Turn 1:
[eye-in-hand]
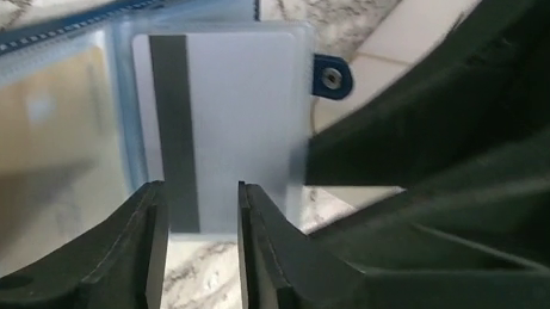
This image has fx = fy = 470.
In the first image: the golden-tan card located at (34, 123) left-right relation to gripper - left
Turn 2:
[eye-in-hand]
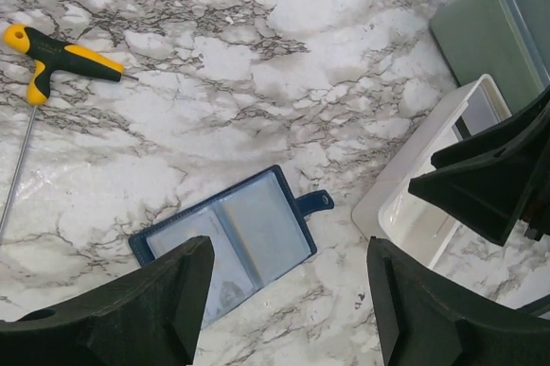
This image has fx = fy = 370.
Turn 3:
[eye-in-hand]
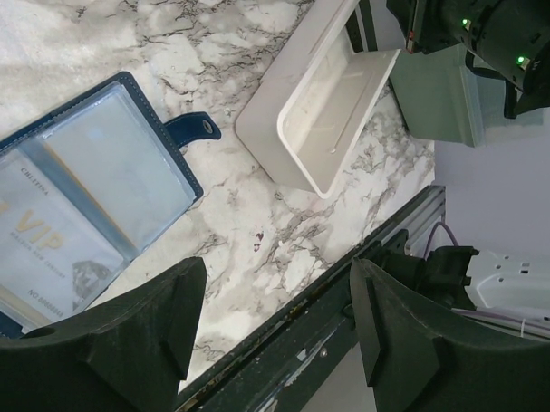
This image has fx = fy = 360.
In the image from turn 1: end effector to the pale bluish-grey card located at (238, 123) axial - 2.9 cm
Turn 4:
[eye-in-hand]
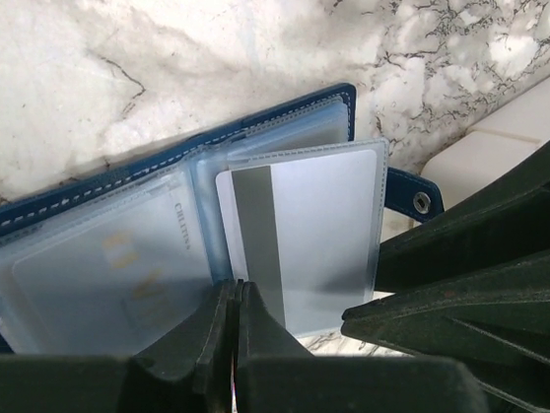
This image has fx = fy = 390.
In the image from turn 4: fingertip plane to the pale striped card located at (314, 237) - 1.4 cm
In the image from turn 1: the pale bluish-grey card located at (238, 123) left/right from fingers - 1.2 cm right
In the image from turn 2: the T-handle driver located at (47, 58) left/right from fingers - 18.6 cm left
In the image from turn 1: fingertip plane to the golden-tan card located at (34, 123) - 0.7 cm
